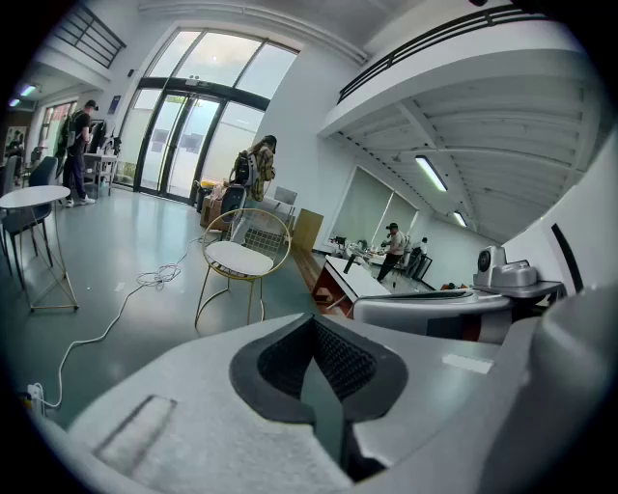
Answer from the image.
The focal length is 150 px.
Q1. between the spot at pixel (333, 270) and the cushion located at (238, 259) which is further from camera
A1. The spot at pixel (333, 270) is further away.

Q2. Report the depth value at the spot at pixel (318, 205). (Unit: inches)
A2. The depth is 126.8 in.

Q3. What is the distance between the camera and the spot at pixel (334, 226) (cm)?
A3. Around 366.0 cm.

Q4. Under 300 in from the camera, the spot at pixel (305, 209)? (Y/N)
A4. Y

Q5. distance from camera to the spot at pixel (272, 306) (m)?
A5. It's 1.137 m away.

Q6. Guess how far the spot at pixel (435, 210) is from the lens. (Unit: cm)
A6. About 442.6 cm from the camera.

